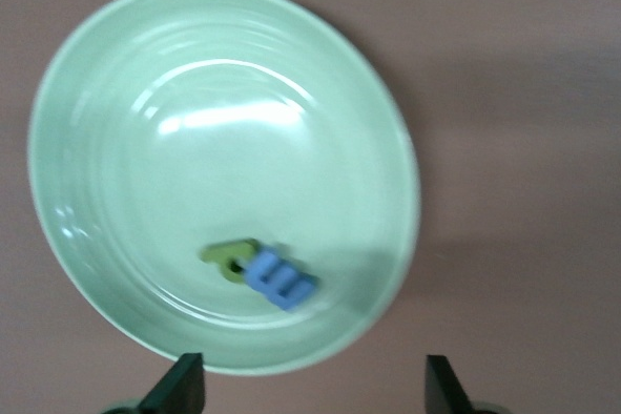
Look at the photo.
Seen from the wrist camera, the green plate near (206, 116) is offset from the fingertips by 59 millimetres left.
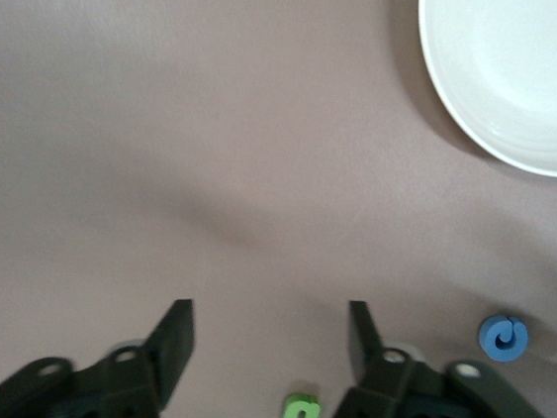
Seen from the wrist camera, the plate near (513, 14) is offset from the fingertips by 147 millimetres right.
